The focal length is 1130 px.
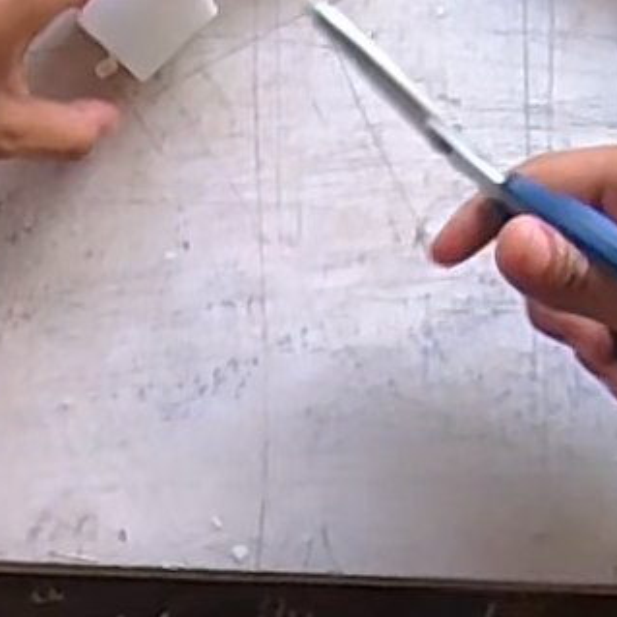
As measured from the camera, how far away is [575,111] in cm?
43.7

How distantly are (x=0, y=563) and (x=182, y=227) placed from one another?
0.137 m

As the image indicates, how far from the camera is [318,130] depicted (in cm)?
42.2

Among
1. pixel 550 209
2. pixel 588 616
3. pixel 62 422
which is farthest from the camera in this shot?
pixel 588 616

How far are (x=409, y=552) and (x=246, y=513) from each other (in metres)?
0.059

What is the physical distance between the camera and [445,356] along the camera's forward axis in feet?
1.394

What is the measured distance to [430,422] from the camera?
0.422m

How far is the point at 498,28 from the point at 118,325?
0.603 ft

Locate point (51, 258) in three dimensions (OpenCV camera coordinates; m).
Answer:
(-0.094, -0.018, 0.408)

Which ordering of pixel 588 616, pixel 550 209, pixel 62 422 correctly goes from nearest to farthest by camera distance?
pixel 550 209, pixel 62 422, pixel 588 616

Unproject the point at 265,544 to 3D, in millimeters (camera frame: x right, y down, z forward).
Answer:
(-16, 84, 411)

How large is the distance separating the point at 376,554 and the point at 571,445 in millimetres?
82

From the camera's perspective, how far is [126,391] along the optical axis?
0.409 m

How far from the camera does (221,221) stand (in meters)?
0.416

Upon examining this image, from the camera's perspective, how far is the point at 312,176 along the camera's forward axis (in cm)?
42.2

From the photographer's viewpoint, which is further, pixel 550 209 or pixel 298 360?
pixel 298 360

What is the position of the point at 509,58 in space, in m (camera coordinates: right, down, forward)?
(0.077, -0.095, 0.435)

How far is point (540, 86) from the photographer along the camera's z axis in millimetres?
436

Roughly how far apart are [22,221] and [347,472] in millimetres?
150

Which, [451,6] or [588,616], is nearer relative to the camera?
[451,6]

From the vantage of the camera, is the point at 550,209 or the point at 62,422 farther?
the point at 62,422

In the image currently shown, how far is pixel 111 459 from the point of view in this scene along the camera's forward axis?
1.334ft

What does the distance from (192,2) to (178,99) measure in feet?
0.147
